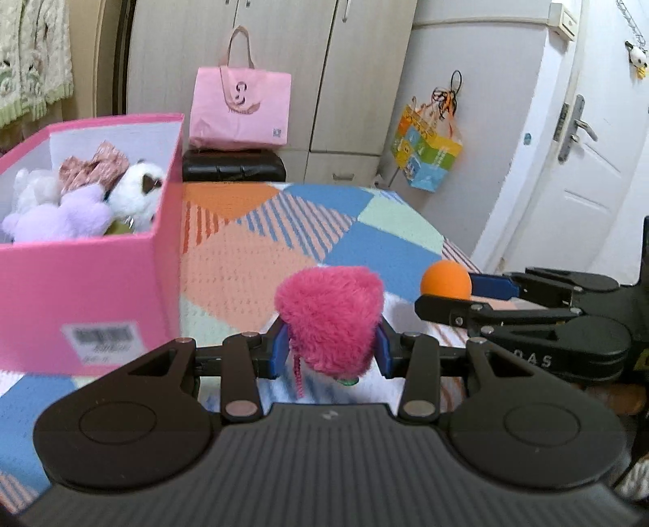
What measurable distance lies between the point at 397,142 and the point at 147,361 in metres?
1.10

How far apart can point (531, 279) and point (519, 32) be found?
0.84m

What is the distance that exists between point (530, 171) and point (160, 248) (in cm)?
91.8

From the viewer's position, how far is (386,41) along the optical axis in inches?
38.82

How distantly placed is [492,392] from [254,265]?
25.8 cm

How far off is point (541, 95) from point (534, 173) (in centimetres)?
23.6

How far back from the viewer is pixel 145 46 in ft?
2.23

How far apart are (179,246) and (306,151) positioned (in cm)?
97.3

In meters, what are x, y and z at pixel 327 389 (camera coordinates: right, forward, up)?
(0.000, 0.192, -0.095)

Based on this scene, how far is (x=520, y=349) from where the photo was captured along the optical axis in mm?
115

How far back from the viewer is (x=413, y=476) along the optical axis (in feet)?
0.13

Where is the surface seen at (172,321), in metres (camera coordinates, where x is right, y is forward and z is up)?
(-0.096, 0.165, -0.044)

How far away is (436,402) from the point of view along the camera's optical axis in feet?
0.19

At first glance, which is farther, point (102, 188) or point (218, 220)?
point (218, 220)

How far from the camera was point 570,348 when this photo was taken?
99 millimetres

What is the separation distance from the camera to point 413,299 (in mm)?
291

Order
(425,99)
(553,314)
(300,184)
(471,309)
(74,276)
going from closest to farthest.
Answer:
1. (74,276)
2. (553,314)
3. (471,309)
4. (300,184)
5. (425,99)

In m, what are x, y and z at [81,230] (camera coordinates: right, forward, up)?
(-0.206, 0.191, 0.017)

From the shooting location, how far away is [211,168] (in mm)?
841

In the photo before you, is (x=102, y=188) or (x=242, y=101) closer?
(x=102, y=188)

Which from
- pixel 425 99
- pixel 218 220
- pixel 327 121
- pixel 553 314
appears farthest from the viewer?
pixel 327 121

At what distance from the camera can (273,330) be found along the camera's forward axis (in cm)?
12.4

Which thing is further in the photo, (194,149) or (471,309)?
(194,149)
